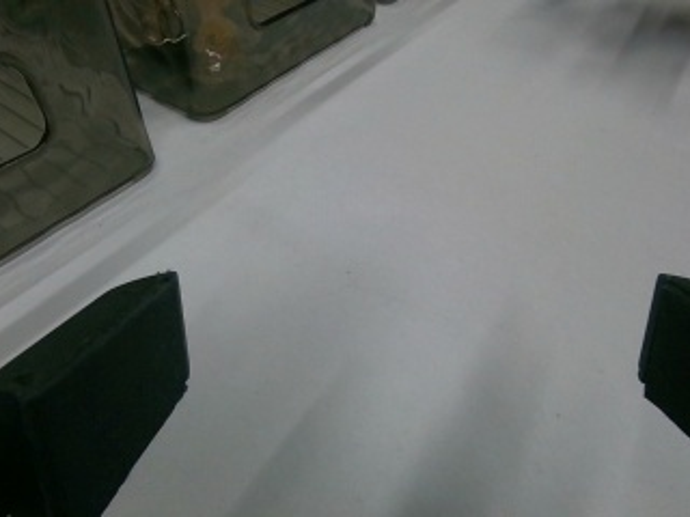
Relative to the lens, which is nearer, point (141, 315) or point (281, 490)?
point (141, 315)

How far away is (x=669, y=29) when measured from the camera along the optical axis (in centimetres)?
32.4

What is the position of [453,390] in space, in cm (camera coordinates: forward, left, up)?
(14.2, -3.3, -4.1)

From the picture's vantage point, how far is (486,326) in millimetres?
157

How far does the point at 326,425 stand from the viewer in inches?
5.24

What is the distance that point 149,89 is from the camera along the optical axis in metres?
0.222

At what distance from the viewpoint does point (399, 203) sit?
0.192 metres

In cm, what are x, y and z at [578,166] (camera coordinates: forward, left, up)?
(21.5, -11.1, 4.4)

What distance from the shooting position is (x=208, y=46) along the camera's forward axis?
195 millimetres

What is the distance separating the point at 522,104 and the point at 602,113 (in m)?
0.045

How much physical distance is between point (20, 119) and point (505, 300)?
208 mm

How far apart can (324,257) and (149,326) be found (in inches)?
3.78

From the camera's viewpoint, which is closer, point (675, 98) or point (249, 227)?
point (249, 227)

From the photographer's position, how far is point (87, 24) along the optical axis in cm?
14.3

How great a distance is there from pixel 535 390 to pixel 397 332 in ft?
0.153

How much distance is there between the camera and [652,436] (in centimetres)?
13.6

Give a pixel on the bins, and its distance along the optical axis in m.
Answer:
[11, 151], 0.147 m

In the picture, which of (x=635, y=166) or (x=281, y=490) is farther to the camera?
(x=635, y=166)
